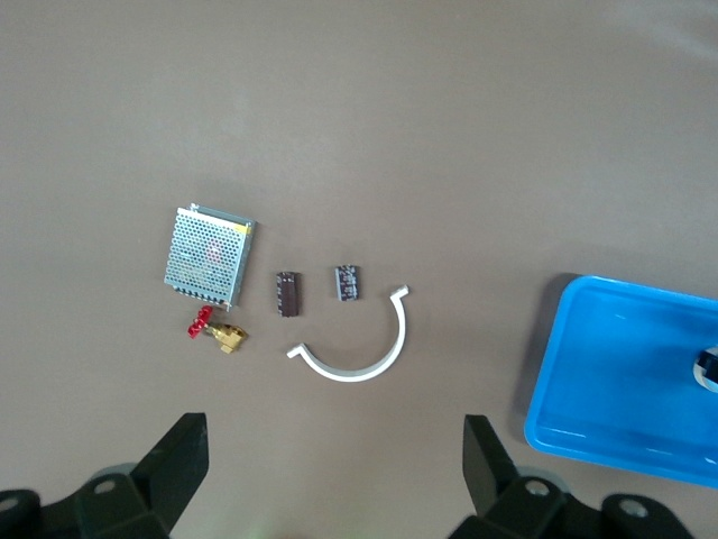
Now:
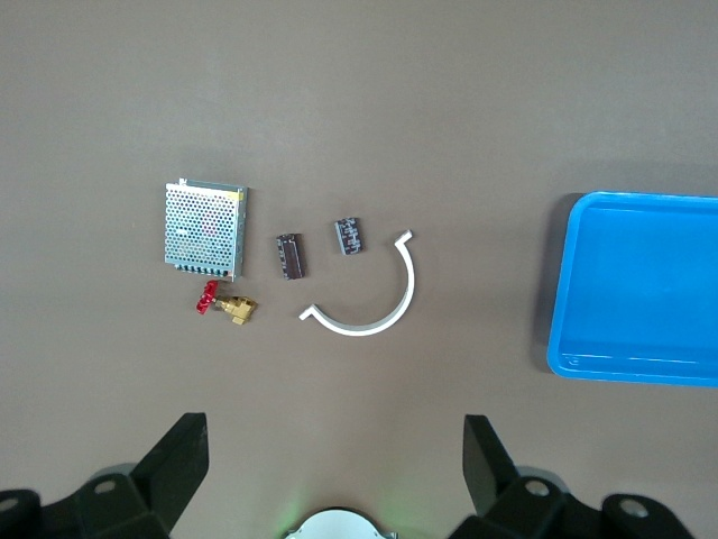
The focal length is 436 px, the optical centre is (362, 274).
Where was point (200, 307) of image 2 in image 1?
[191, 331]
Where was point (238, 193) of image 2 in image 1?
[246, 227]
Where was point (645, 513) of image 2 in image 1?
on the gripper
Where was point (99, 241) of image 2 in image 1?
[103, 252]
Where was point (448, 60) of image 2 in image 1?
[465, 131]
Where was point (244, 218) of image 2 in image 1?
[248, 251]
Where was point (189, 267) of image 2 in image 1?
[186, 291]
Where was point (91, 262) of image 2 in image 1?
[91, 270]
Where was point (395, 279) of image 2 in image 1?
[386, 330]
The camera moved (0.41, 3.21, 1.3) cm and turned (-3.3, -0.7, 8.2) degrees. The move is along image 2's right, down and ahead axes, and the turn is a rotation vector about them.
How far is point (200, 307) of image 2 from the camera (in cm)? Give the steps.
Match in image 1: (191, 331)
Lens distortion: small
Without the rotation = (191, 331) rotated by (3.3, 0.7, -8.2) degrees = (206, 329)
Parallax in y = 329 - 307 = 22 px
Pixels from centre = 329 - 274 = 55 px
Depth = (focal length × move down - pixels from centre × move ahead) / parallax = (436 × 3.21 - 55 × 1.3) / 22 = (1399.56 - 71.5) / 22 = 1328.06 / 22 = 60.4 cm
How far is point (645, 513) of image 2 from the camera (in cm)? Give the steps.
Match in image 1: it moves with the camera, so can't triangulate
Estimated depth ≈ 9.3 cm
